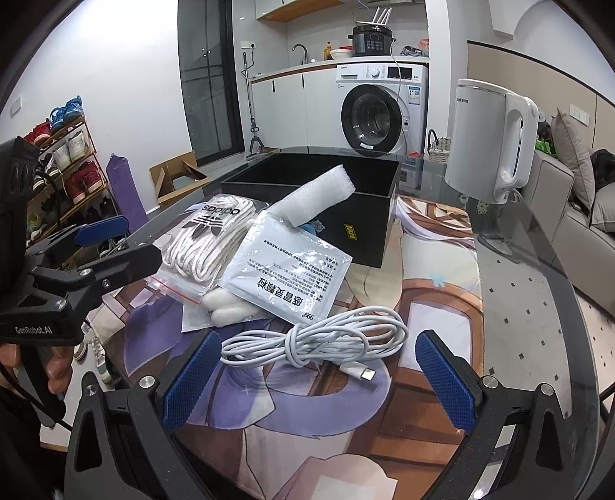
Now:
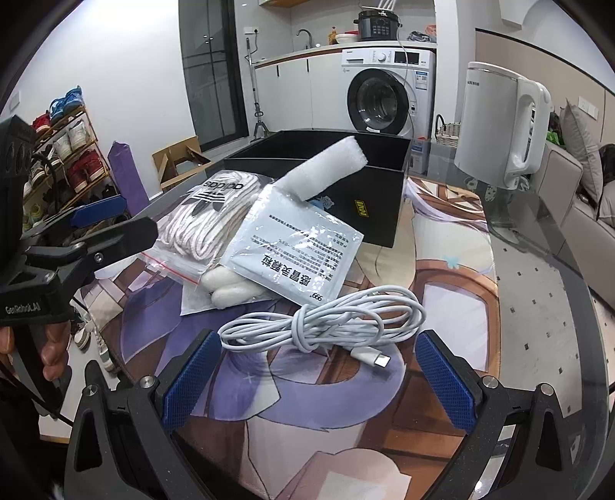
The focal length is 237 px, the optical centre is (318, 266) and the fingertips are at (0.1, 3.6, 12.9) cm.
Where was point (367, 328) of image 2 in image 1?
[355, 344]
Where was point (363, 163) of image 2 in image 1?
[351, 191]
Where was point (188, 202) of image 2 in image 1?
[187, 226]
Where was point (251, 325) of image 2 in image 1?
[248, 342]
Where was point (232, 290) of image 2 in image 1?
[230, 309]
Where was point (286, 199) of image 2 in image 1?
[280, 224]
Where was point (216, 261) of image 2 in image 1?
[215, 282]
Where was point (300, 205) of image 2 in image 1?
[293, 230]
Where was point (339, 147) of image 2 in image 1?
[328, 177]
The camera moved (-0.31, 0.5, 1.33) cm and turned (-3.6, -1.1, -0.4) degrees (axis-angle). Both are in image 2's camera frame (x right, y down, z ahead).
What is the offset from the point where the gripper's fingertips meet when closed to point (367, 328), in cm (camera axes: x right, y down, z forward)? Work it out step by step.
In image 1: (355, 344)
Lens distortion: small
With the camera's turn undone = (355, 344) rotated by (3.6, 1.1, 0.4) degrees = (358, 328)
Shift in x = 358 − 367 = -9 px, too small to triangulate
Depth ≈ 13.4 cm
Right of the camera ≈ 2.9 cm
Down from the camera ≈ 3.6 cm
From the fingertips = (right, down, depth) − fingertips = (2.9, 3.6, 13.4) − (0.1, 3.6, 12.9) = (2.8, 0.0, 0.5) cm
Would closing now pinch that exact spot? maybe
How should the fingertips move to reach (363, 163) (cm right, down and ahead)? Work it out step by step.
In image 1: (351, 191)
Lens distortion: too large to triangulate
Depth ≈ 14.3 cm
Right of the camera ≈ 3.0 cm
Down from the camera ≈ -6.8 cm
From the fingertips = (right, down, depth) − fingertips = (3.0, -6.8, 14.3) − (0.1, 3.6, 12.9) = (2.9, -10.4, 1.4) cm
Would closing now pinch that exact spot? no
